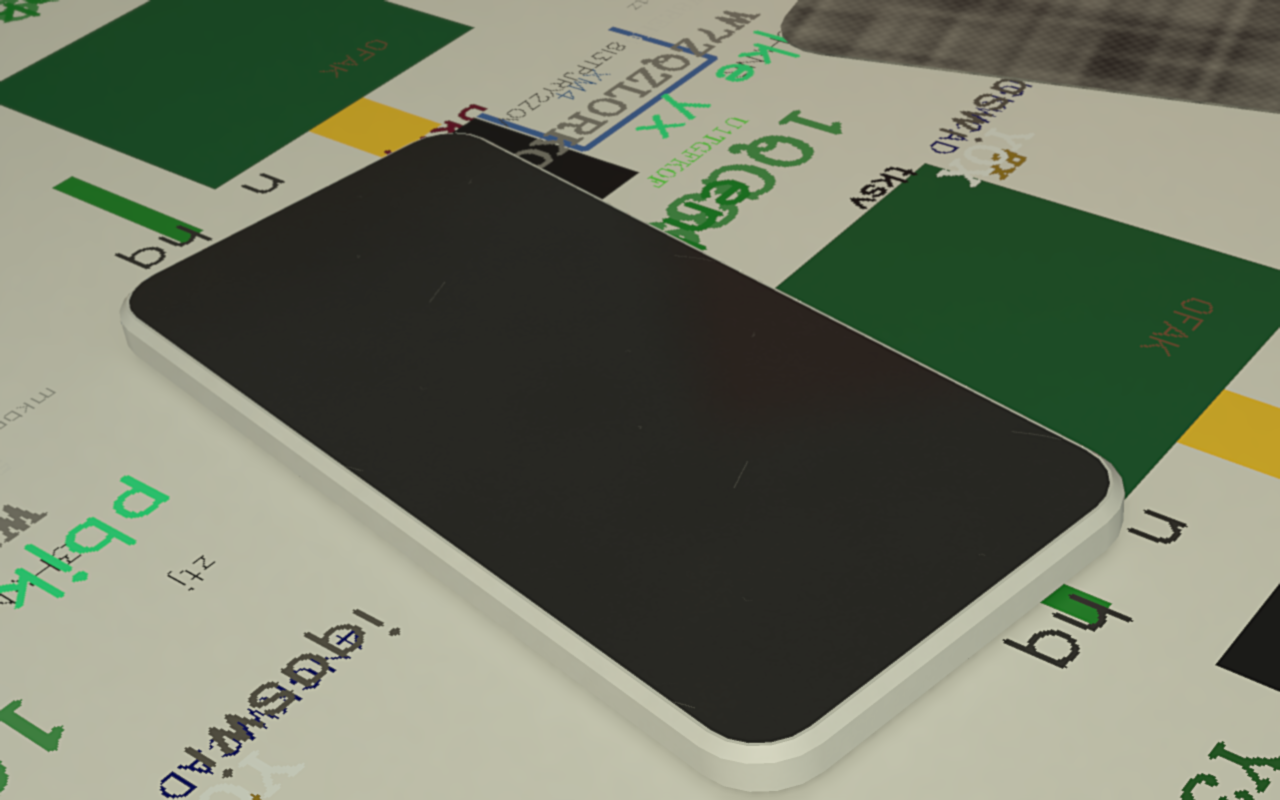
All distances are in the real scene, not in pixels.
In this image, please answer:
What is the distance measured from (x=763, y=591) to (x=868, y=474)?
0.090 ft

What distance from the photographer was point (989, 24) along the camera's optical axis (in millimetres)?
417

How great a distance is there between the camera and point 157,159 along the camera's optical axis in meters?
0.408

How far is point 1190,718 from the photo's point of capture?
0.268 meters

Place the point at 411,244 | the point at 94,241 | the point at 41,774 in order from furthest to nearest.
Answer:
the point at 94,241 → the point at 411,244 → the point at 41,774

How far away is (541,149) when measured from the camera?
39.7cm

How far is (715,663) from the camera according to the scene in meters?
0.272

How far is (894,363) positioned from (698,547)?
0.049m

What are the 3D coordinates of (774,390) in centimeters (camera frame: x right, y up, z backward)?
(2.0, 0.1, -31.7)

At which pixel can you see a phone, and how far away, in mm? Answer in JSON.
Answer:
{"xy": [630, 450], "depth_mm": 309}

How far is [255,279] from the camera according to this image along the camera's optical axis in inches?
13.99

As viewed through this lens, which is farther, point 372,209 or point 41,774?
point 372,209

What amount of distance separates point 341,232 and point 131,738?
11.1cm

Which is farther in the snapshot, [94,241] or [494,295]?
[94,241]

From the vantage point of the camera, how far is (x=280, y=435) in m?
0.322

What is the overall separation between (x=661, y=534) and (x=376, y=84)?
0.163 meters

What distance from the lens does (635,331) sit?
1.090 ft

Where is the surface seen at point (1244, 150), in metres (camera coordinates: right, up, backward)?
(0.105, 0.043, -0.372)
